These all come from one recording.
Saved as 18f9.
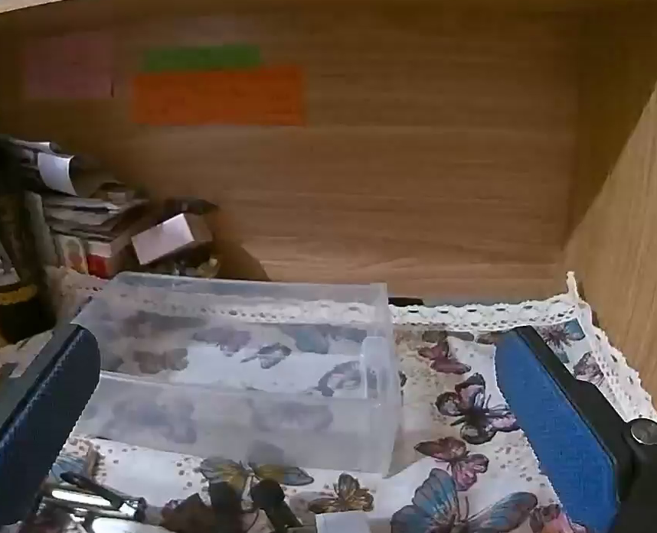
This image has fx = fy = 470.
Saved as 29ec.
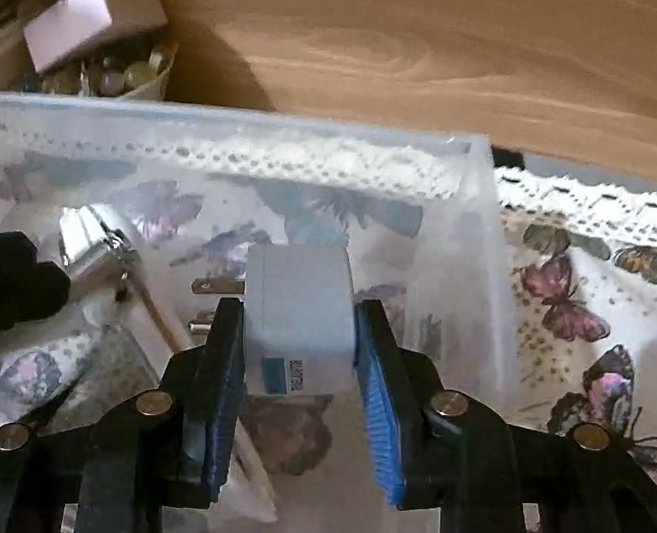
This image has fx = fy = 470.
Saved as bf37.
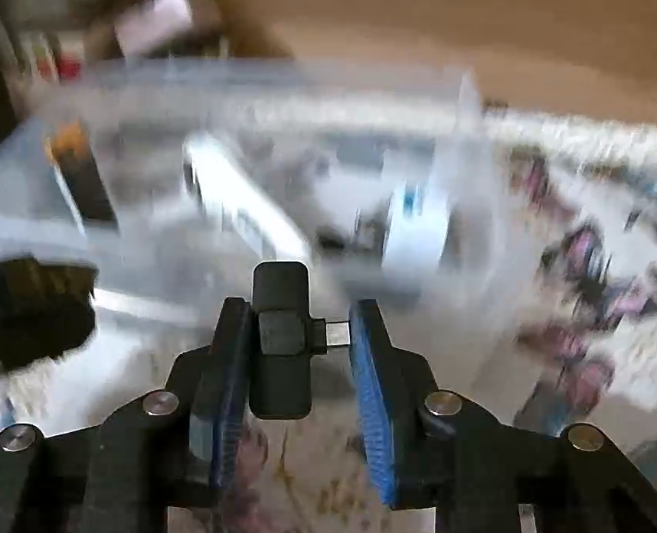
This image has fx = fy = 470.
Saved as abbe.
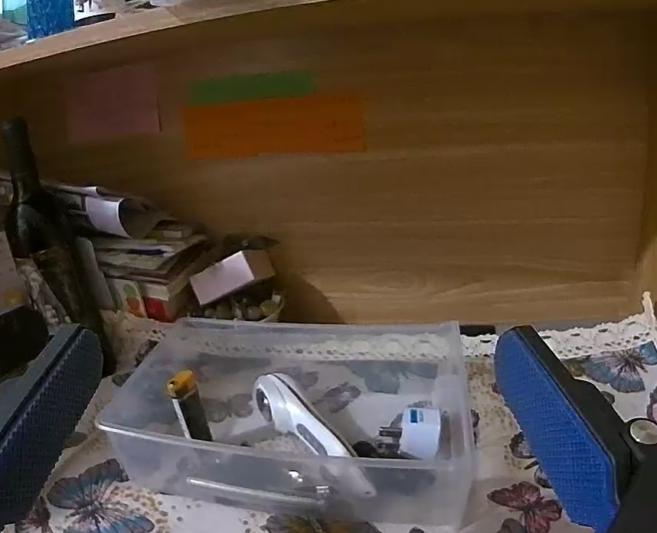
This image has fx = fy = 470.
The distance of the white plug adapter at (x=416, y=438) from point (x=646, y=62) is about 0.42 metres.
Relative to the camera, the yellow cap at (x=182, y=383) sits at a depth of 0.33 metres.
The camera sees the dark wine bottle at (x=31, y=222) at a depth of 0.39 metres.
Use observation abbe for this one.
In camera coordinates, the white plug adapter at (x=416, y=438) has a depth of 0.33 metres.
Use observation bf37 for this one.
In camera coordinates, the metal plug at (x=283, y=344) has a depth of 0.12 metres.
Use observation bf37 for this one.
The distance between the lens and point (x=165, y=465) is 0.07 metres.
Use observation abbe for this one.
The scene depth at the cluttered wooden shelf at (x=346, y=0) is 0.24 metres.
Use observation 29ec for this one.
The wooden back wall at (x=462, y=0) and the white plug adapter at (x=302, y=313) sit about 0.23 metres from each other.
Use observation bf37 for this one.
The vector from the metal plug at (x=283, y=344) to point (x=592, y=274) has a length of 0.20 metres.
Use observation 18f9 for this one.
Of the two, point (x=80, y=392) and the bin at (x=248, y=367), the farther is the bin at (x=248, y=367).
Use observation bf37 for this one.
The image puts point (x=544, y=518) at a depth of 0.07 metres.
